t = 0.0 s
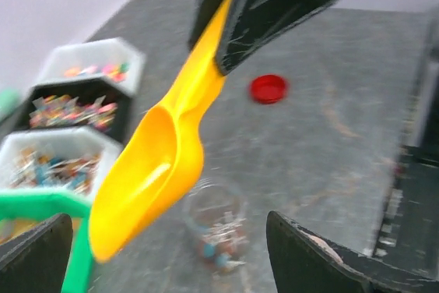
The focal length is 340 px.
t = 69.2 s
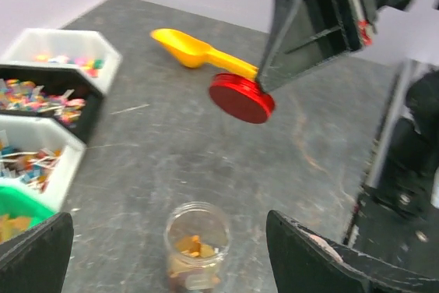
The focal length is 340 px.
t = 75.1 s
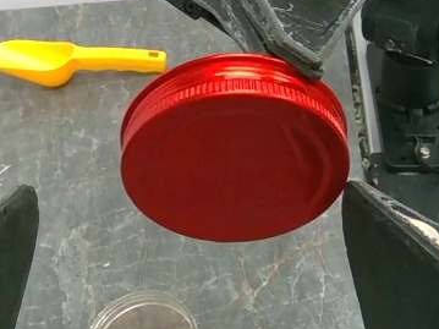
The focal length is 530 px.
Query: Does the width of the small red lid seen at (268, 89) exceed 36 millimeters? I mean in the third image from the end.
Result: Yes.
